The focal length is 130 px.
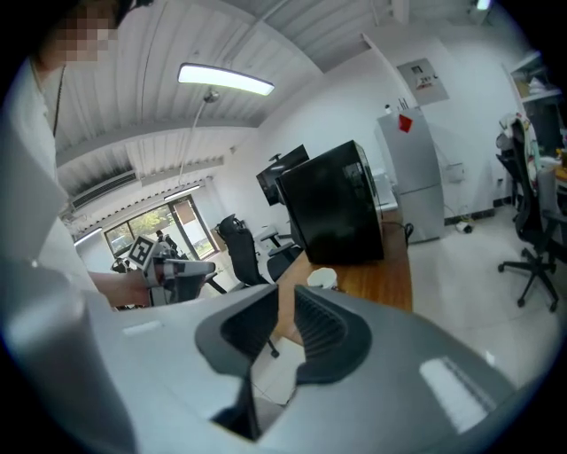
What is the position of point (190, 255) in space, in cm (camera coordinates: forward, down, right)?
(394.7, 119.0, -331.2)

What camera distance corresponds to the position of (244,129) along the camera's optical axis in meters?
2.406

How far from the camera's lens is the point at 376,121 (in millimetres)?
993

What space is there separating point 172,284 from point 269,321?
266 mm

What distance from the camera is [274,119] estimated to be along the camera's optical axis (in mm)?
2177

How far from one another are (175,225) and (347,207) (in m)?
5.093

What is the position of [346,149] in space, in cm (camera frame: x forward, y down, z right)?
(37.7, -23.2, 19.6)

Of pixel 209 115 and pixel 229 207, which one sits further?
pixel 229 207

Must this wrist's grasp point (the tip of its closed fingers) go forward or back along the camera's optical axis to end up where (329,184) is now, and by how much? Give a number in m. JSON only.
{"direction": "forward", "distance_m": 0.355}

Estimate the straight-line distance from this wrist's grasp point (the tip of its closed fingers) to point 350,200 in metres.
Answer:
0.427

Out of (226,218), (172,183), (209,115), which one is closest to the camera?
(226,218)

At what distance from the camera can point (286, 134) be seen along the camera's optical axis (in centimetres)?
216.1

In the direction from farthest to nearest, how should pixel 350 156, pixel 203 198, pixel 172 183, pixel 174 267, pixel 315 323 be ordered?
pixel 203 198
pixel 172 183
pixel 350 156
pixel 174 267
pixel 315 323

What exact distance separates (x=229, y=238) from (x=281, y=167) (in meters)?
1.547

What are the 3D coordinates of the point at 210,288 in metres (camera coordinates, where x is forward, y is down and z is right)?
(2.593, 1.523, -1.709)

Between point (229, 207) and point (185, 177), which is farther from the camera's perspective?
point (229, 207)

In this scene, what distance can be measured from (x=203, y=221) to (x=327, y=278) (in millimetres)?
4955

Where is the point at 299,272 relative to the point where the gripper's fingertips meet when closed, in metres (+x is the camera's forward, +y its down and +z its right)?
(0.559, 0.214, 0.075)

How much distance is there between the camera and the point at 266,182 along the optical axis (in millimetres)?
2511

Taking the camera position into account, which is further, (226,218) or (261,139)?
(261,139)

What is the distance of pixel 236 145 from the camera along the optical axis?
9.941 feet

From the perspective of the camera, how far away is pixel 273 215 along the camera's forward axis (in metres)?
3.158

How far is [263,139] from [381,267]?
2903 mm

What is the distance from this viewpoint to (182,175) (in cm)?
280.8

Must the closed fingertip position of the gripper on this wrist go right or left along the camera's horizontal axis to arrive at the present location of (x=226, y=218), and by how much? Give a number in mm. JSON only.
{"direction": "left", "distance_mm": 504}

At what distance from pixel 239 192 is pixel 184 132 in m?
2.104

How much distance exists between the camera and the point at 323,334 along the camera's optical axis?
7.1 cm
